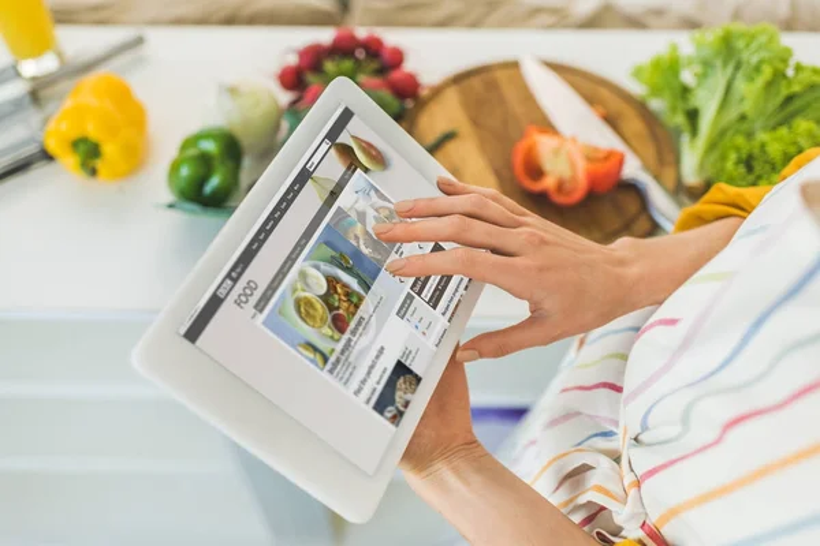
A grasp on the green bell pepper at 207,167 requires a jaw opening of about seven centimetres.
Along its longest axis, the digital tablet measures twenty-three centimetres.
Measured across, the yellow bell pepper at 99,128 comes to nine centimetres.
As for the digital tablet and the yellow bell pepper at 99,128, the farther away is the yellow bell pepper.
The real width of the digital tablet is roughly sixteen centimetres.
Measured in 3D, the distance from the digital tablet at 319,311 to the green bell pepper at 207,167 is twenty-seven centimetres.
